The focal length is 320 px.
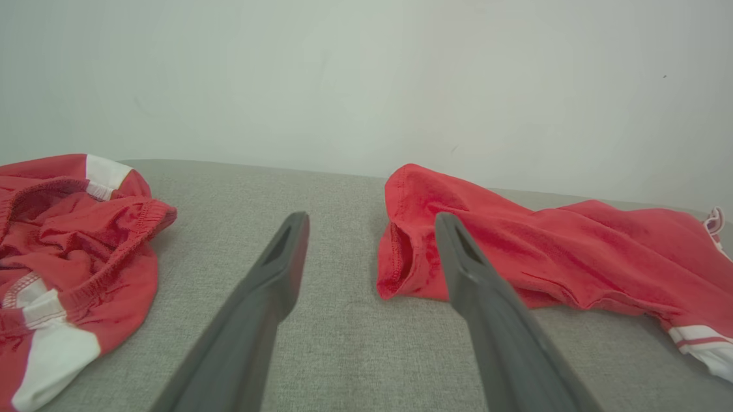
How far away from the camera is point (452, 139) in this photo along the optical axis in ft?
2.041

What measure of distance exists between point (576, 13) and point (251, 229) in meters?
0.639

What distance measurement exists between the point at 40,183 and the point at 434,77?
549 millimetres

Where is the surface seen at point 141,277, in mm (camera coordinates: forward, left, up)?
(213, 159, -51)

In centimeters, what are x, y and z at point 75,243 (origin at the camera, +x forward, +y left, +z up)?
(21.7, 21.3, -2.7)

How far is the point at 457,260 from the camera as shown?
0.083 meters

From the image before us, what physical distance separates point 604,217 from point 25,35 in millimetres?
870

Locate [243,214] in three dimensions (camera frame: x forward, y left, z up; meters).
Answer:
(0.312, 0.124, -0.009)

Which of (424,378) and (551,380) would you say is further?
(424,378)

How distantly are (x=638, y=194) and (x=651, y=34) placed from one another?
348mm

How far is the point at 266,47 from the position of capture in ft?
1.700

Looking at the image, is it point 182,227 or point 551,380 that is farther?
point 182,227

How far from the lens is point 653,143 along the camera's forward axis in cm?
66.2

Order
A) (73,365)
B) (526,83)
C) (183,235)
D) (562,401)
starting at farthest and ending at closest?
1. (526,83)
2. (183,235)
3. (73,365)
4. (562,401)

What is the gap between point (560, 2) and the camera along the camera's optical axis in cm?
52.4

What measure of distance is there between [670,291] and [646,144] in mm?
581

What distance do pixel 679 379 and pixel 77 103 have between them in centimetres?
85.9

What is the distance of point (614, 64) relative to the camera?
22.78 inches

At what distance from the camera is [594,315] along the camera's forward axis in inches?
9.88

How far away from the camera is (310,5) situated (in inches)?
19.61

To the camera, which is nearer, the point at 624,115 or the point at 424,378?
the point at 424,378

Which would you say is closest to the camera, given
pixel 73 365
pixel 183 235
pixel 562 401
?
pixel 562 401

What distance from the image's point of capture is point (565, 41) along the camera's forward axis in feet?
1.816
